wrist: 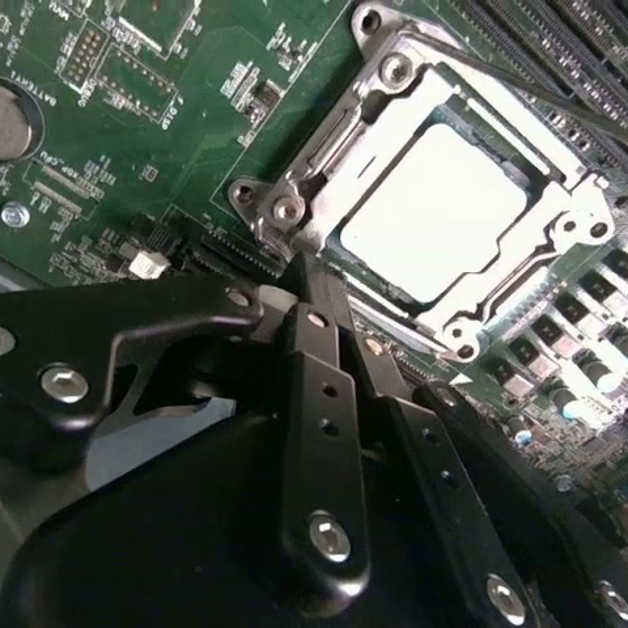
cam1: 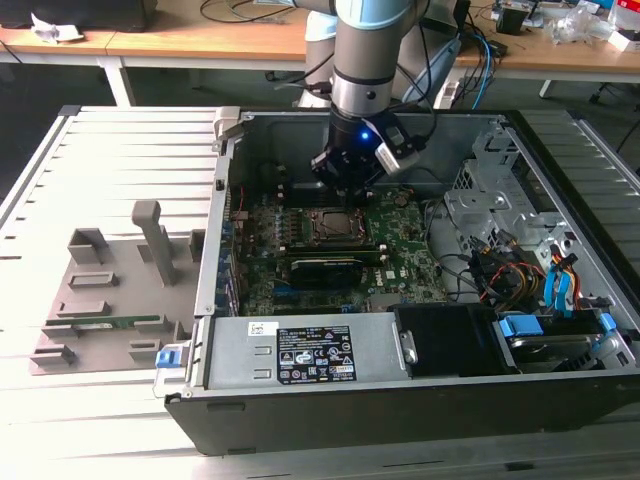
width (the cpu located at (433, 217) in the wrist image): 4.5 centimeters.
